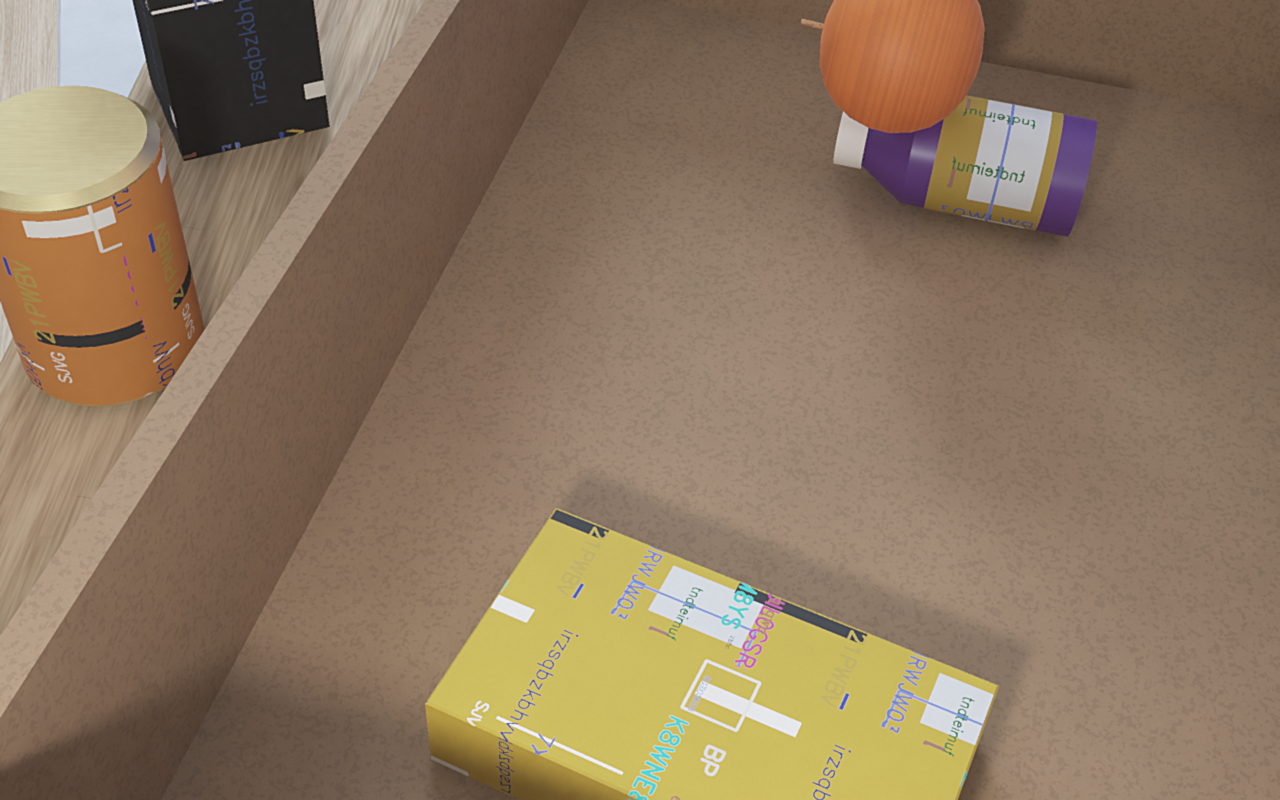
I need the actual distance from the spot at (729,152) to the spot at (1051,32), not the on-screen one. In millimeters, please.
185 mm
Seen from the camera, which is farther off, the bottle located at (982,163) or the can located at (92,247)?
the bottle
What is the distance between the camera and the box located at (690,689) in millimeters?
504 mm
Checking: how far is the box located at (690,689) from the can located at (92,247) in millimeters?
271 mm
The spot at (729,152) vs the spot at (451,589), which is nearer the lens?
the spot at (451,589)
